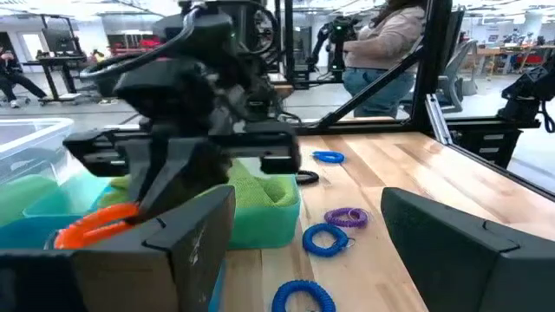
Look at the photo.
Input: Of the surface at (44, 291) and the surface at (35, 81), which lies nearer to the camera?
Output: The surface at (44, 291).
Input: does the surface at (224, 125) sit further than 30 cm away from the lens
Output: Nope.
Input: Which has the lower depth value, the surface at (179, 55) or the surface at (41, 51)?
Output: The surface at (179, 55).
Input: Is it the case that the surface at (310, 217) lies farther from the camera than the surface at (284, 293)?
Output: Yep.
